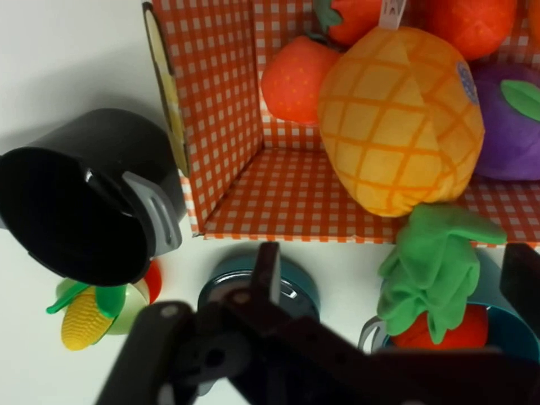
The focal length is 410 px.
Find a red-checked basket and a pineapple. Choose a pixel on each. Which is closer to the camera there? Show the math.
Red-checked basket: pixel (266, 193), depth ≈ 27.5 cm
Pineapple: pixel (399, 108), depth ≈ 18.9 cm
Compare the depths: 18.9 < 27.5
Closer to the camera: pineapple
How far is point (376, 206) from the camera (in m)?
0.212
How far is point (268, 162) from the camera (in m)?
0.303
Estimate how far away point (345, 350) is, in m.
0.088
